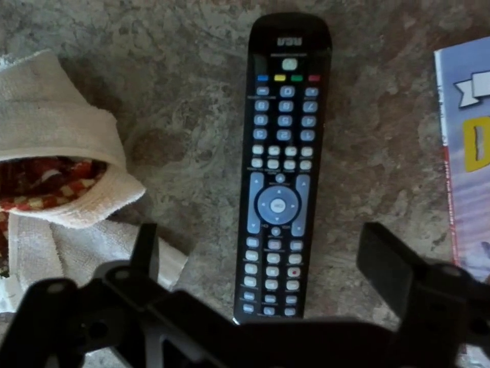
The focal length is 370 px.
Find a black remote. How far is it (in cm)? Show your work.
Pixel: (282, 147)
Opposite edges: (241, 165), (319, 170)
Span in pixels = sqrt((319 - 241)**2 + (170 - 165)**2) = 78 px
Actual span ~ 4.5 cm
Depth = focal length * actual span / span in pixels = 370 * 4.5 / 78 = 21.3 cm
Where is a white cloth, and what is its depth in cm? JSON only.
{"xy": [35, 122], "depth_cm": 19.9}
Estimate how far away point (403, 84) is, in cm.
22.8
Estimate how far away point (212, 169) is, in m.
0.261
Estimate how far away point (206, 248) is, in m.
0.277
